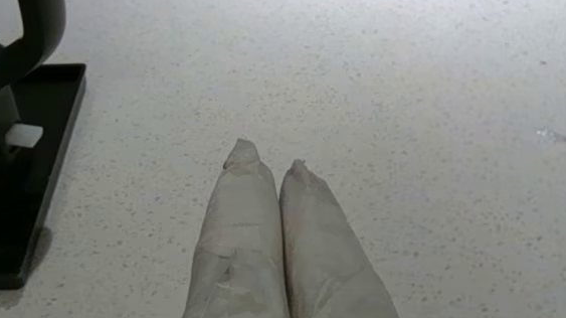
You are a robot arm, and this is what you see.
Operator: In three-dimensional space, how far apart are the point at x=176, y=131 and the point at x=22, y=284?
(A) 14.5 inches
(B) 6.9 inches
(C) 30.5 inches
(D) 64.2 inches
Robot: (B) 6.9 inches
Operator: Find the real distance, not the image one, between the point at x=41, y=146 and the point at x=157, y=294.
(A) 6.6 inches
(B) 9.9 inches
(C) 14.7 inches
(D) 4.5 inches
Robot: (A) 6.6 inches
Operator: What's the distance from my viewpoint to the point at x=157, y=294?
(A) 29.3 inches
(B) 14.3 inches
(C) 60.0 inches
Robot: (B) 14.3 inches
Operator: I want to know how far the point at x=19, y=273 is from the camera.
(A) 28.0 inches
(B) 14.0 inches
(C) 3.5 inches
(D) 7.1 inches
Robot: (B) 14.0 inches
